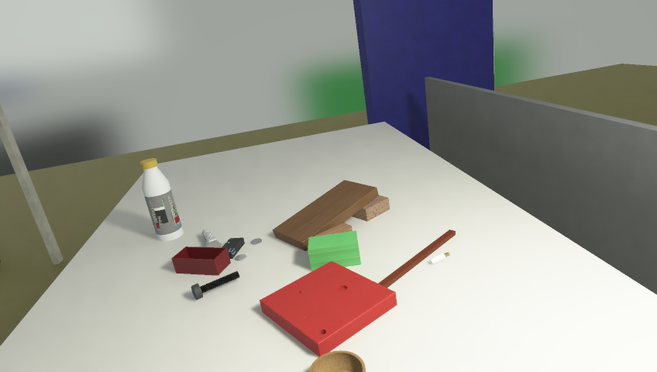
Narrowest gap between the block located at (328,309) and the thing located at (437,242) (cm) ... 1.0
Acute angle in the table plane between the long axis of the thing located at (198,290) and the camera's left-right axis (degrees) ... 32
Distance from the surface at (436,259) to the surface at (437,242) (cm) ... 5.1
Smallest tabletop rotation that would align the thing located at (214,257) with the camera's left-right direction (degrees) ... 19
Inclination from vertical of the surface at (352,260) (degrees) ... 0
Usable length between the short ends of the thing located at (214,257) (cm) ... 8.2
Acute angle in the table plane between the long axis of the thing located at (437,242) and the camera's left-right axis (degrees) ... 44
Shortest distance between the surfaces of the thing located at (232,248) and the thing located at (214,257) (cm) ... 0.9
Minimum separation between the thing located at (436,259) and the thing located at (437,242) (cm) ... 1.5
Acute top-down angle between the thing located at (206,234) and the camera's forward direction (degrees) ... 24
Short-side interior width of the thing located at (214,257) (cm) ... 3.7
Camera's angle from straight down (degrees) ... 70
